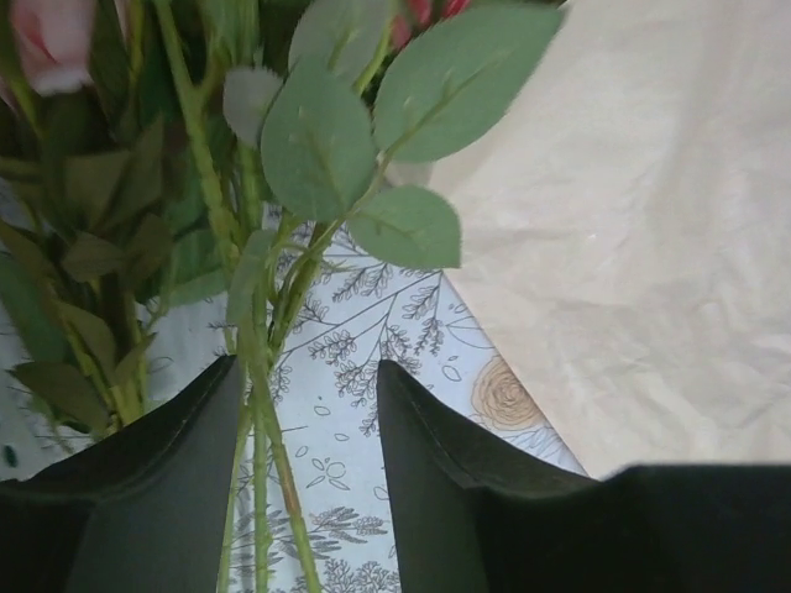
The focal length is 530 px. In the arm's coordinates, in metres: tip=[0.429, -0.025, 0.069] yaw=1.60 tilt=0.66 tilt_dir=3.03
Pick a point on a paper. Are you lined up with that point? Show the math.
Paper: at (645, 190)
Going straight down, the gripper lands at: (295, 314)
Error right in the image ≈ 0.138 m
Error up in the image ≈ 0.049 m
Image right, in the arm's axes = (cos(yaw), sin(yaw)) = (cos(1.60), sin(1.60)) = (-0.029, 1.000)
Image up, in the arm's axes = (-sin(yaw), cos(yaw)) = (-1.000, -0.029)
Move = error right × image right + error up × image up = 0.138 × (-0.029, 1.000) + 0.049 × (-1.000, -0.029) = (-0.053, 0.137) m
Goal = tip + move = (0.429, -0.025) + (-0.053, 0.137) = (0.376, 0.112) m
Length of the move = √((-0.053)² + 0.137²) = 0.147 m
Lined up (within 0.02 m)? 0.147 ≥ 0.02, so no
